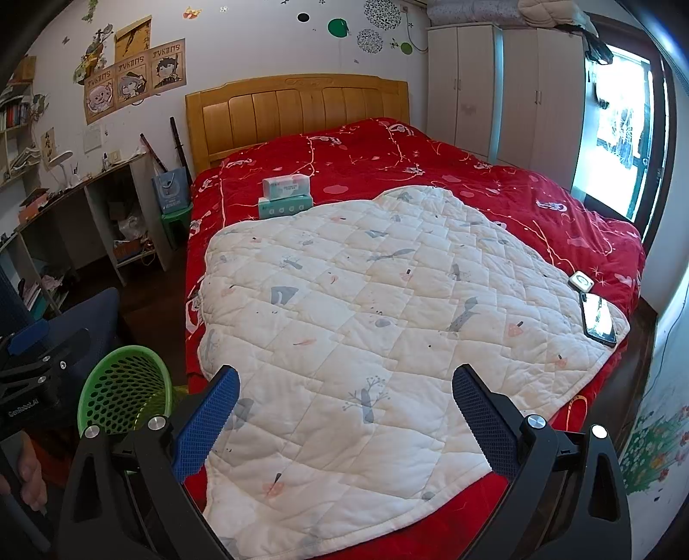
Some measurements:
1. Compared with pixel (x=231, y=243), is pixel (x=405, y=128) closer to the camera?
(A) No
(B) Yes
A
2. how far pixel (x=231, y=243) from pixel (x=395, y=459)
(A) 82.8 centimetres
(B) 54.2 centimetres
B
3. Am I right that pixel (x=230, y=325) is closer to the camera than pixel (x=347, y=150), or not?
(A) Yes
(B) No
A
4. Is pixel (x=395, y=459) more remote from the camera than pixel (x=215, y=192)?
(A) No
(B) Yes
A
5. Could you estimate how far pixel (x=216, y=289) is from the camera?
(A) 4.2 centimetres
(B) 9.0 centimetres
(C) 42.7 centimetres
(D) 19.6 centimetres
C
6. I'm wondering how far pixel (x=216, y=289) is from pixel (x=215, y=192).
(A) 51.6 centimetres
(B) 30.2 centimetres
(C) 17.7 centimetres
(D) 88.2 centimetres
D
